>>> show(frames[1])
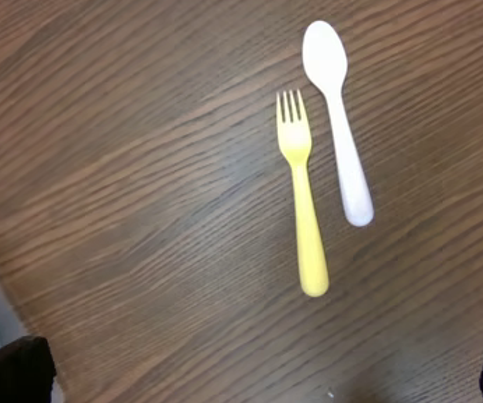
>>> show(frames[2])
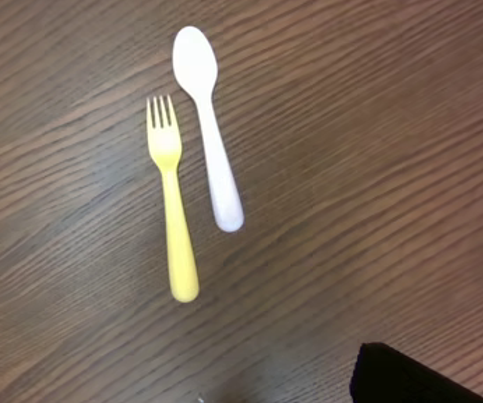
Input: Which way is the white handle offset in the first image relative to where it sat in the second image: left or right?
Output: Right
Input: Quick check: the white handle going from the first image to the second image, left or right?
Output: Left
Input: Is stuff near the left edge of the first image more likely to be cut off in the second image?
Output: Yes
